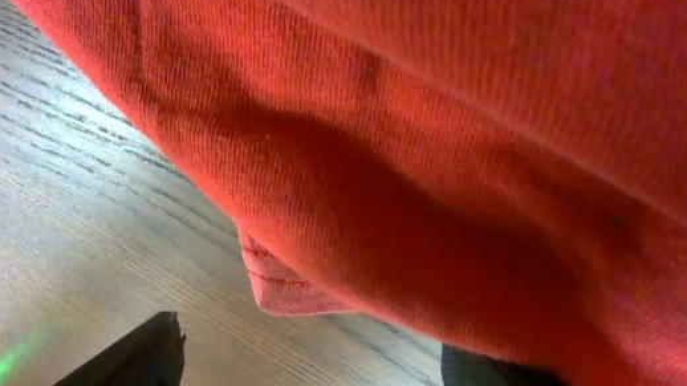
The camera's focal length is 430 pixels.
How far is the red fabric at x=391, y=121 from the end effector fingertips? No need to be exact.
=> 5 cm
